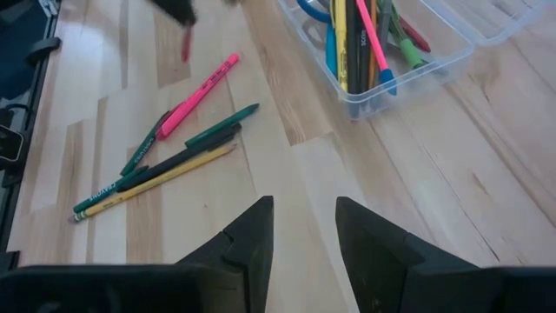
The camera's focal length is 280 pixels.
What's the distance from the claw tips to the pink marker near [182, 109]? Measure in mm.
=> about 255 millimetres
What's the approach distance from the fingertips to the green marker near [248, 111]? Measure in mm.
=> about 203 millimetres
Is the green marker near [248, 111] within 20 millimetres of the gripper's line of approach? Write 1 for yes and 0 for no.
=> 0
